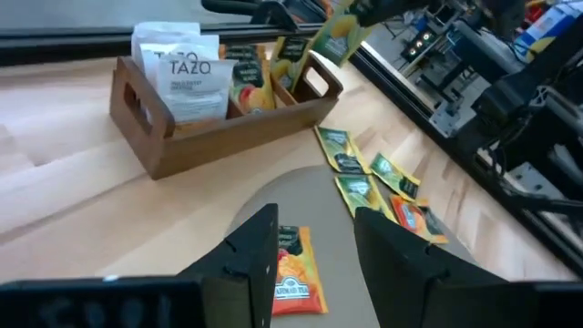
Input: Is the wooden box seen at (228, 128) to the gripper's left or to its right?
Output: Left.
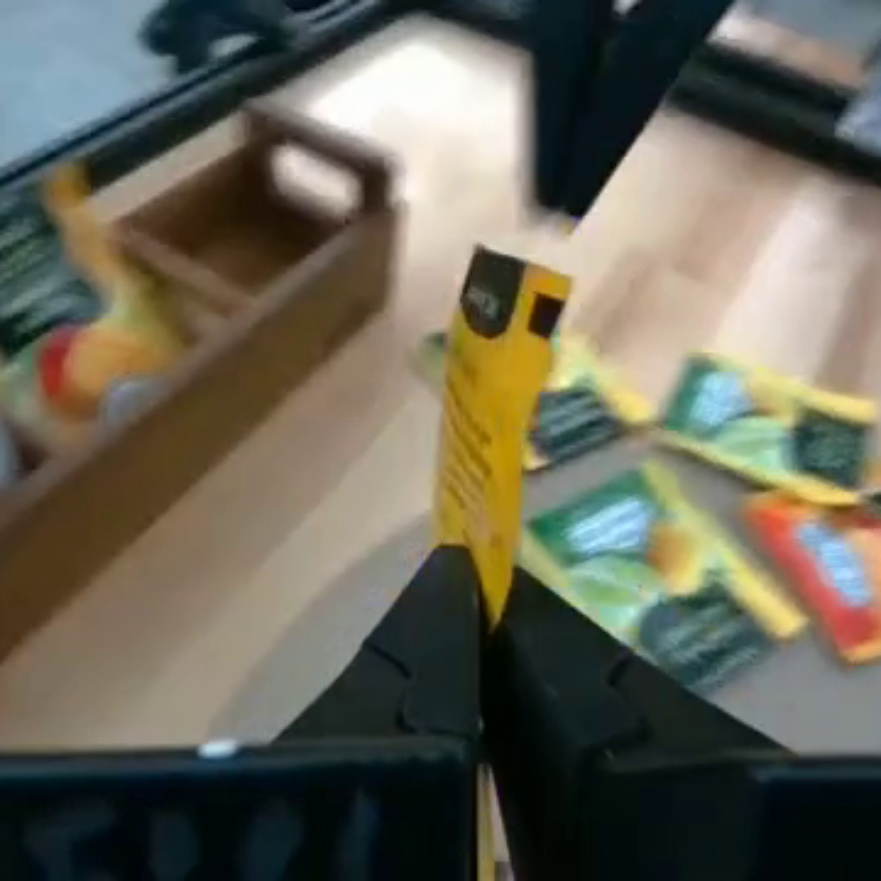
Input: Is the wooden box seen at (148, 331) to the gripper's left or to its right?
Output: Left.
